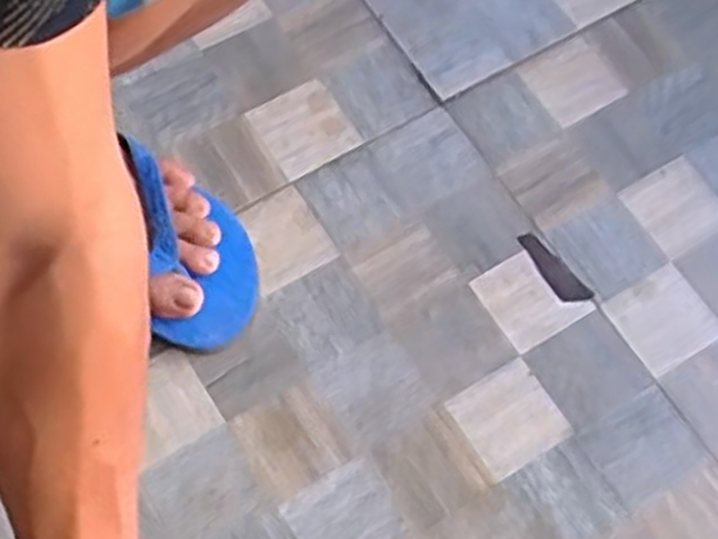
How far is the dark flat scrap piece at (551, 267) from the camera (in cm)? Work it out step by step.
Edge pixels: (519, 235), (583, 302)
Real span: about 6.6 cm
Apparent span = sqrt((583 - 519)^2 + (302 - 235)^2) = 93 px
Focal length: about 940 px
Distance from the camera = focal length * real span / apparent span = 940 * 6.6 / 93 = 66.7 cm
